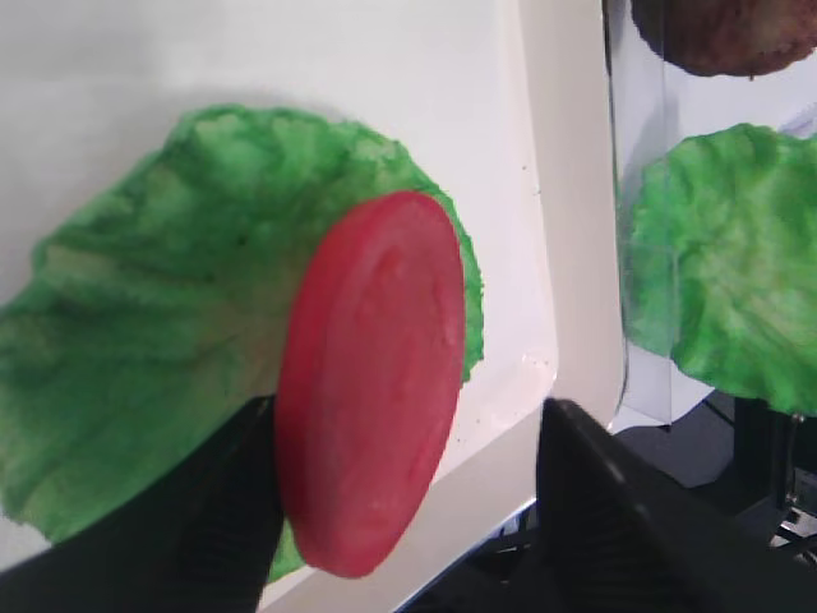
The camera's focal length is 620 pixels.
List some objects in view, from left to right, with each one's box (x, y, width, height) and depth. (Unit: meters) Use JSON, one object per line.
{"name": "green lettuce leaf", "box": [0, 106, 483, 435], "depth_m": 0.127}
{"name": "green lettuce leaf", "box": [624, 124, 193, 291], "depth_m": 0.241}
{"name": "brown patty", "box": [632, 0, 185, 77], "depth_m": 0.174}

